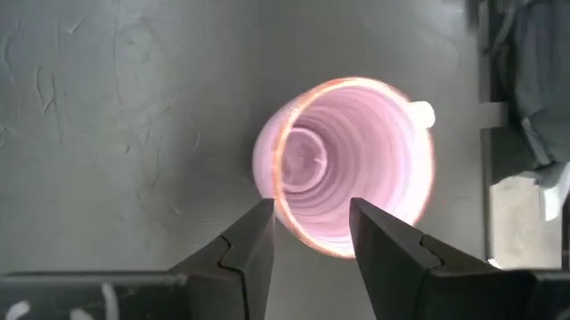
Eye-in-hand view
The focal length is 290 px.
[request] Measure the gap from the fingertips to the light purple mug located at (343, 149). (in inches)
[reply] 3.8
